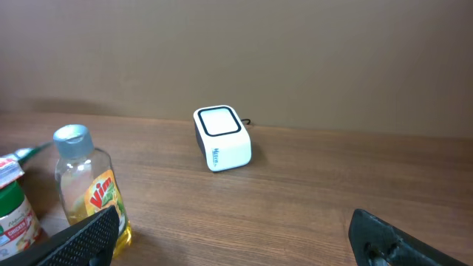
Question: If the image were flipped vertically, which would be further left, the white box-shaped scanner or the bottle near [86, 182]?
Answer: The bottle

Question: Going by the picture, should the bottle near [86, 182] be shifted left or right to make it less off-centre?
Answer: Right

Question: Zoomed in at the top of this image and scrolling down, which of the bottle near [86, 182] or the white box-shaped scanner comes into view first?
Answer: The white box-shaped scanner

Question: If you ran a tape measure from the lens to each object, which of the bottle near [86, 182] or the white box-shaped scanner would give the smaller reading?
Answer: The bottle

